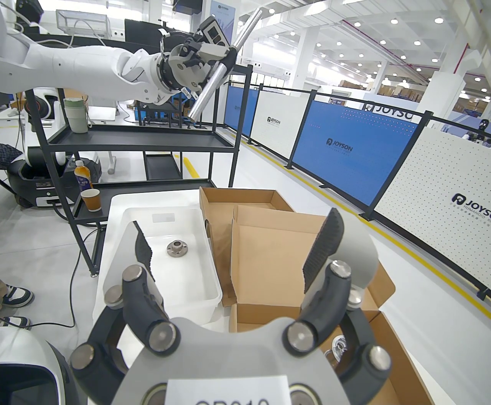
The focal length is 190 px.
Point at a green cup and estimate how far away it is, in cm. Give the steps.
Position in the image: (75, 114)
Opposite edges: (67, 116), (86, 114)
Apparent size = sqrt((86 - 67)^2 + (116 - 114)^2) = 19 px
True size ≈ 8.1 cm
Distance = focal length * true size / apparent size = 190 * 8.1 / 19 = 81.0 cm
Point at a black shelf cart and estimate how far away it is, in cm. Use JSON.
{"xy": [142, 137], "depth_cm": 90.2}
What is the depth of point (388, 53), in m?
4.029
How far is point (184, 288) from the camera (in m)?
0.398
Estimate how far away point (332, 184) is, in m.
2.366
